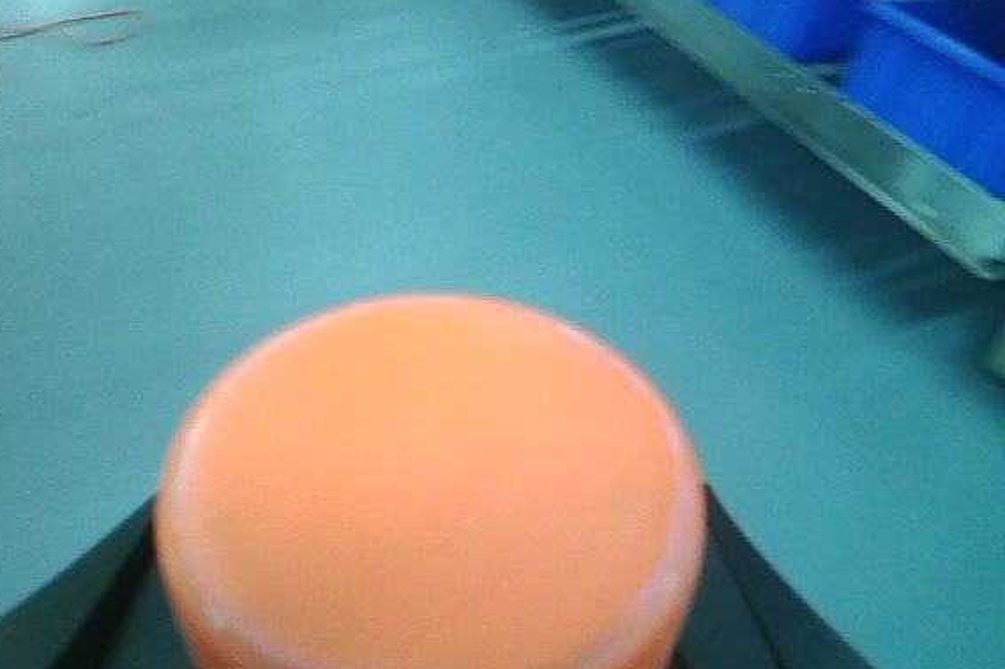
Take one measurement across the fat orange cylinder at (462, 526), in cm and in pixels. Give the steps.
Real size: about 4.9 cm
Endpoints: (156, 526), (705, 526)
Apparent size = 705 - 156 = 549 px
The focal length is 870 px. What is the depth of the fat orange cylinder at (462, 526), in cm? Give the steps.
Distance from the camera = focal length * real size / apparent size = 870 * 4.9 / 549 = 7.8 cm
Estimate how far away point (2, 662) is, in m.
0.08
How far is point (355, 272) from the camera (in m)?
1.72
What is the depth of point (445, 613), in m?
0.07
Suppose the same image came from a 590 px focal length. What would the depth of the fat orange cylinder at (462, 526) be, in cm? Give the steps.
Distance from the camera = focal length * real size / apparent size = 590 * 4.9 / 549 = 5.3 cm
